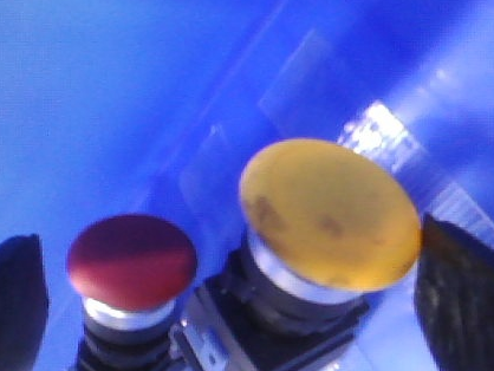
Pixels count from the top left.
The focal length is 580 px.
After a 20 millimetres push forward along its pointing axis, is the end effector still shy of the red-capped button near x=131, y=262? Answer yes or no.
yes
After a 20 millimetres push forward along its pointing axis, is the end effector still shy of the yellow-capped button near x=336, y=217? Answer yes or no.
no
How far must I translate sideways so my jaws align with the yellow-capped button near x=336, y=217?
right by 2.1 centimetres
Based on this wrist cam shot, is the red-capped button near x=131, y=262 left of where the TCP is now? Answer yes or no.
yes
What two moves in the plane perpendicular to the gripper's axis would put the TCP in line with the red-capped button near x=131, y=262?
left by 2.9 centimetres / down by 3.0 centimetres
